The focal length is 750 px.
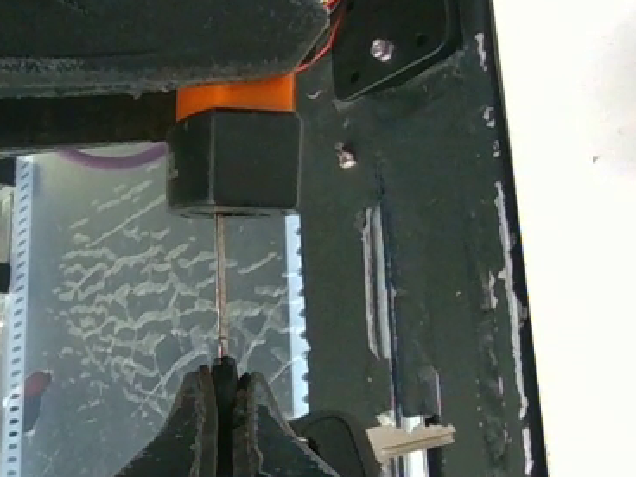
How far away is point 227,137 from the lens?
0.121 m

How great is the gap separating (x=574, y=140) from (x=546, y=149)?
0.011 m

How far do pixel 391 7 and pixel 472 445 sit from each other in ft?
0.677

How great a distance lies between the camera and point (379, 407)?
337 mm

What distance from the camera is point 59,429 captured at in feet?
1.807

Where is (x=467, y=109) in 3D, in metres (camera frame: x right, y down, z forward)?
(0.063, -0.055, 0.337)

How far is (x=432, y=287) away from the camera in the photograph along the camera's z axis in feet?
1.085

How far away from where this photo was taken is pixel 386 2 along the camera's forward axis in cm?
37.5

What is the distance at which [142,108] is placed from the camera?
0.516 feet

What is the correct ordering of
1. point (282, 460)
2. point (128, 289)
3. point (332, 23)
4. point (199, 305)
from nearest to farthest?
point (282, 460) < point (332, 23) < point (199, 305) < point (128, 289)

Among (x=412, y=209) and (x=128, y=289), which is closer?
(x=412, y=209)

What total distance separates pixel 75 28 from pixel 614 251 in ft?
0.738

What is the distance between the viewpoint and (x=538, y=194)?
306 millimetres

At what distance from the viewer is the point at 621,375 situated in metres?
0.268

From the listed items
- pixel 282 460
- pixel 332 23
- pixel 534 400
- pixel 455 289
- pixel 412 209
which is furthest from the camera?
pixel 332 23

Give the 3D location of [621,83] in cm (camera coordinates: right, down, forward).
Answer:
(10.9, -5.6, 29.1)

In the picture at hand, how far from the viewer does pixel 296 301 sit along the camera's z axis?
1.274ft

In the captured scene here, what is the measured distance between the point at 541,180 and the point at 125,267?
0.311m

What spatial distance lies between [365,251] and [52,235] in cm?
35.7

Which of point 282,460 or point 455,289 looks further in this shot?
point 455,289

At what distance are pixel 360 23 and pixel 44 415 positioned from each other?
394mm

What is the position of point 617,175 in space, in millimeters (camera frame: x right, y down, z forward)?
(107, -22, 285)

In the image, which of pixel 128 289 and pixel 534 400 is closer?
pixel 534 400
